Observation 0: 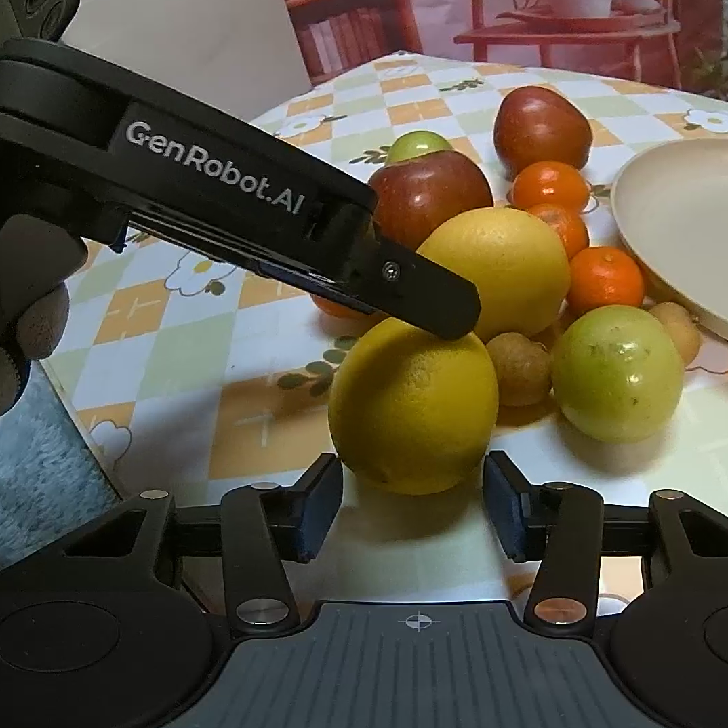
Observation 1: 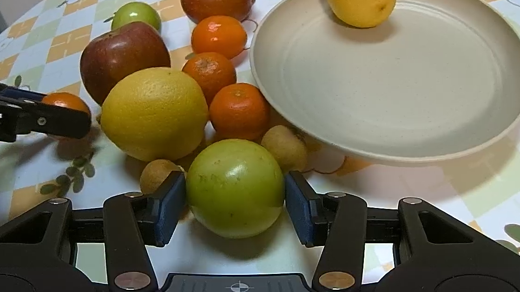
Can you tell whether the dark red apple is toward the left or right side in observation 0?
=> right
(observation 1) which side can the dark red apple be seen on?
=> left
